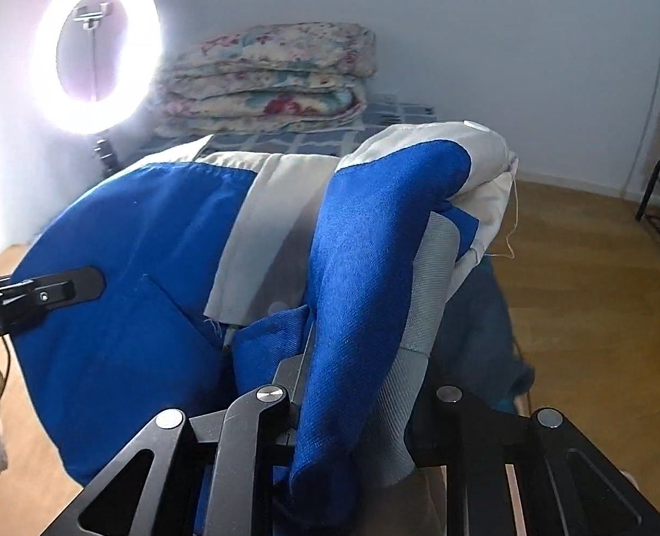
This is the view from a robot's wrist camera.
> How far apart are pixel (x=208, y=76) and pixel (x=399, y=15) in real space, point to point (millimeters)? Reply in plain English.
Close to 701 mm.
> I'd like the distance from the camera to pixel (x=613, y=410). In millimeters, please. Reply in plain English.
It's about 474 mm away.
> Distance of pixel (x=551, y=3) from the lens (millimeters)? Reply in plain English.
The depth is 732 mm.
